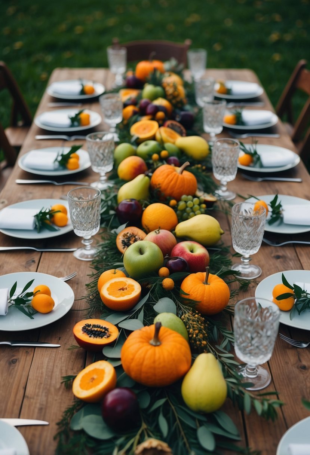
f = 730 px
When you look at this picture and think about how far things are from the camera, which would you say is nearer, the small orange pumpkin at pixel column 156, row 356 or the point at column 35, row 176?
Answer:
The small orange pumpkin at pixel column 156, row 356 is closer.
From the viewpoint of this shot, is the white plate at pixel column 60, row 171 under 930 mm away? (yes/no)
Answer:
No
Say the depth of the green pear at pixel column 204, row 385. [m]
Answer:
About 1.216 m.
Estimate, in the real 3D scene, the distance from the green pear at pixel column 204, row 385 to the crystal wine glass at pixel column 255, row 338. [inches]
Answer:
About 4.7 in apart.
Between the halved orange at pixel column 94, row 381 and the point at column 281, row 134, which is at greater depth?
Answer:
Farther: the point at column 281, row 134
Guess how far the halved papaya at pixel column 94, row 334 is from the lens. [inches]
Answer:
Depth: 53.9 in.
